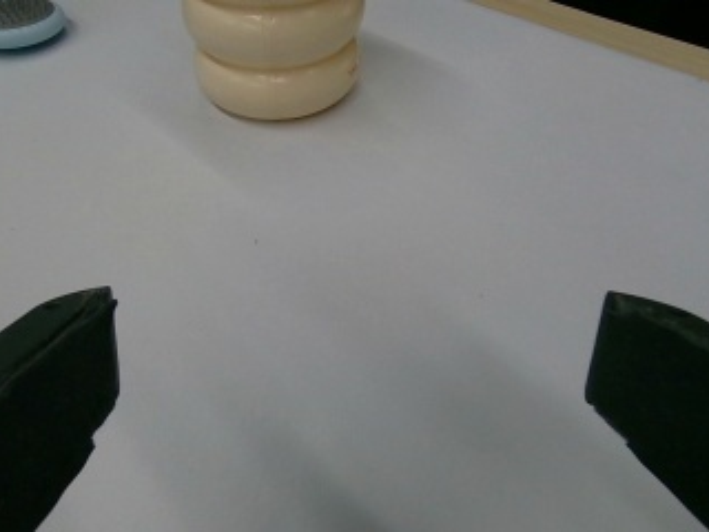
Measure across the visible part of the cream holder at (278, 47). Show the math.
Physical size ≈ 9.3 cm
Edges: (196, 59), (357, 59)
Size in the image = 357 - 196 = 161 px
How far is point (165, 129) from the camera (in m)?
0.286
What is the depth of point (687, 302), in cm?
19.9
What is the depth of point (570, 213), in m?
0.233
